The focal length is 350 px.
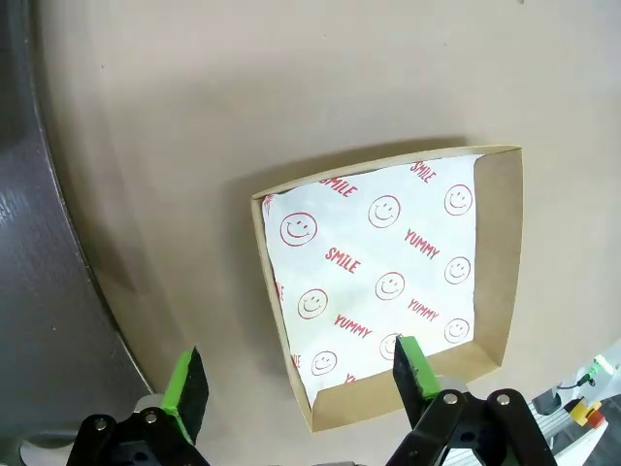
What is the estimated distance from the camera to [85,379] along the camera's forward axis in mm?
181

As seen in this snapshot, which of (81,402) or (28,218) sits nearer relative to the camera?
(28,218)

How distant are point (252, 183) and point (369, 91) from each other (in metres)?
0.073

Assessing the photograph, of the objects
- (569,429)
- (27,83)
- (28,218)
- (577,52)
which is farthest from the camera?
(569,429)

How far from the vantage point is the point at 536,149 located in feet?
0.626

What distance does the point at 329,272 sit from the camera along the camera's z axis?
0.593 feet

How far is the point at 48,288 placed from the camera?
0.156 meters

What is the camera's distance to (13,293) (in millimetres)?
152

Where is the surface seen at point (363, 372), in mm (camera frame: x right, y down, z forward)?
(37, 83, 210)

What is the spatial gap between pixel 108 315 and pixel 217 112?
121 millimetres

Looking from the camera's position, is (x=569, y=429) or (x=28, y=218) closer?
(x=28, y=218)

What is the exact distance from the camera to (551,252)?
22.3 cm

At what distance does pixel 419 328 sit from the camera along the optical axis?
0.684 feet

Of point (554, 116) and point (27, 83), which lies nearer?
point (27, 83)

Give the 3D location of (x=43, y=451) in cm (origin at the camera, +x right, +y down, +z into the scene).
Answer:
(-21.8, 17.7, 19.5)

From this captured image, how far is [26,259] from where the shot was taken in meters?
0.148

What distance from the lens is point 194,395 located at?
11.1 centimetres

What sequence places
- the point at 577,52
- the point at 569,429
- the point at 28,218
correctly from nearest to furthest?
1. the point at 28,218
2. the point at 577,52
3. the point at 569,429

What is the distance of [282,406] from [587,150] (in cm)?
29.2

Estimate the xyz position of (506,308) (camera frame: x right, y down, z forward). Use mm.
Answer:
(125, 42, 191)

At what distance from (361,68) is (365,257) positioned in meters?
0.096

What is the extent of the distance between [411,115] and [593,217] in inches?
7.84
